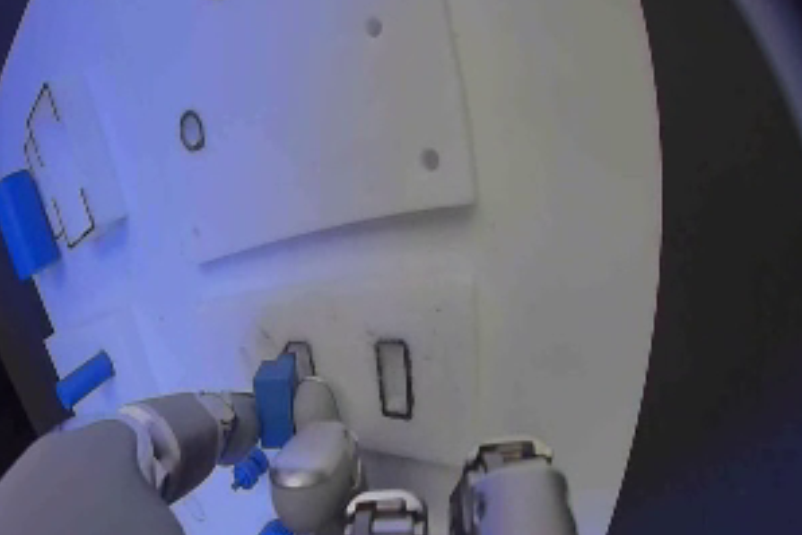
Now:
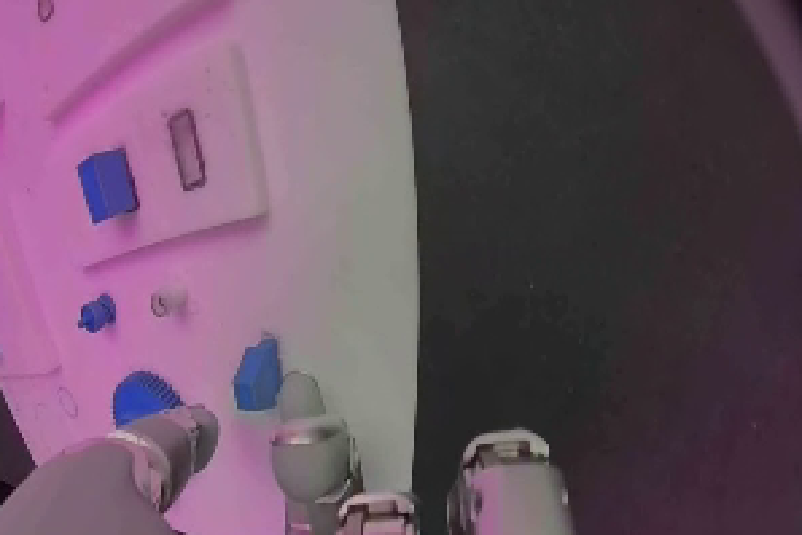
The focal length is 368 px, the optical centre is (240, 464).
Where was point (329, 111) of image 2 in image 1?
[559, 392]
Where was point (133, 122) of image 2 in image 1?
[324, 322]
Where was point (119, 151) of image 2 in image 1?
[301, 346]
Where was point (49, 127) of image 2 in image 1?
[196, 269]
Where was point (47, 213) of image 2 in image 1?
[189, 354]
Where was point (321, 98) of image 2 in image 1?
[554, 376]
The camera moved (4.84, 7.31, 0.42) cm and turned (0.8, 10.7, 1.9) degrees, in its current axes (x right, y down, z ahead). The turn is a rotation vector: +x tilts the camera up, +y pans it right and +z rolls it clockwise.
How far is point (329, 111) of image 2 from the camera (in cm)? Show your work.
Same point in image 1: (559, 392)
Lens distortion: too large to triangulate
Estimated depth ~ 9.7 cm
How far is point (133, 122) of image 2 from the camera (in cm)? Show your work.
Same point in image 1: (324, 322)
Lens distortion: too large to triangulate
Estimated depth ~ 12.1 cm
